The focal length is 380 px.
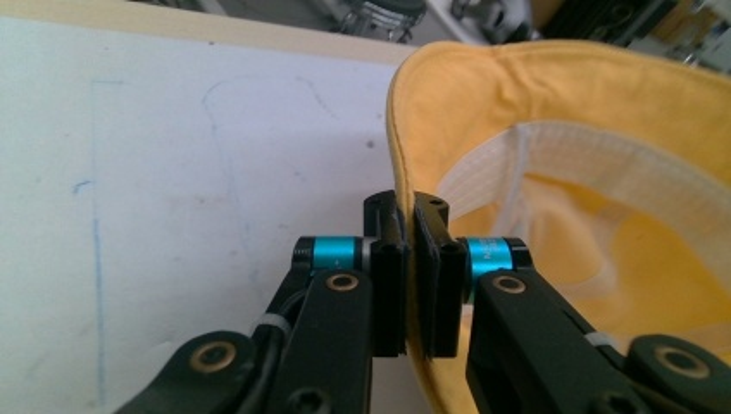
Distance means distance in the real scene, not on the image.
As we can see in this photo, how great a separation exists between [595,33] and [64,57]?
390.6 cm

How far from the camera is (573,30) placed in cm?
266.3

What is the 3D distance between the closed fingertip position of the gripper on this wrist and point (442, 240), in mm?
32

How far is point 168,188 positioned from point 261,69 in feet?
0.378

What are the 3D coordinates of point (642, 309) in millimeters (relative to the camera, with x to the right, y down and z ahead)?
(145, 54, 194)

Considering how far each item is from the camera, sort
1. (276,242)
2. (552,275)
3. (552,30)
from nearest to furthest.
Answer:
1. (276,242)
2. (552,275)
3. (552,30)

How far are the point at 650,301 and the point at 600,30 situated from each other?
378.7 cm

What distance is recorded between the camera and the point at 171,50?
0.732 feet

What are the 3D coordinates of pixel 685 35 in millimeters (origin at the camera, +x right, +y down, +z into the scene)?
(2930, -1571, 3412)

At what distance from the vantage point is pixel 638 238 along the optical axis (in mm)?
198

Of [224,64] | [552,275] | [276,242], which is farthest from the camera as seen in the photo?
[224,64]

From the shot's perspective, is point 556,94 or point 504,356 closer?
point 504,356

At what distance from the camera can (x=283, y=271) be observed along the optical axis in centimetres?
16.3

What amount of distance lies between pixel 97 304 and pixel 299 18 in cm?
175.7

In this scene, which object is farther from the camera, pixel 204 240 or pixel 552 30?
pixel 552 30

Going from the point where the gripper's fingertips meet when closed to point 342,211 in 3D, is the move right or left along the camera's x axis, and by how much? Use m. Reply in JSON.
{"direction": "left", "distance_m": 0.022}

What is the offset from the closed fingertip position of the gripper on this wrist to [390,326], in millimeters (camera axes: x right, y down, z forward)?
(-4, 19, -31)

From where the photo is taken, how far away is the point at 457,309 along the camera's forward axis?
0.081 meters

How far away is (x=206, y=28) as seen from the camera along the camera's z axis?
0.260 metres

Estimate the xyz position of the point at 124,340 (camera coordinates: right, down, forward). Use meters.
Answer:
(-0.081, 0.045, 0.126)

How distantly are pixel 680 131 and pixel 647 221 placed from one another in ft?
0.153

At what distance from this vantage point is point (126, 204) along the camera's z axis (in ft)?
0.507

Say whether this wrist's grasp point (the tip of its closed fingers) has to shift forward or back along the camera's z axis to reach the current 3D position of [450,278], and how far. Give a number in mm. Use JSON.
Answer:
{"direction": "back", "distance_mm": 35}

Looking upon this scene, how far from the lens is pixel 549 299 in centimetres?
6.6

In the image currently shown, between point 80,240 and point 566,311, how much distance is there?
0.527 feet

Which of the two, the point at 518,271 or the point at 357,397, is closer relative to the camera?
the point at 357,397

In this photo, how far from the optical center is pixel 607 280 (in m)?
0.201
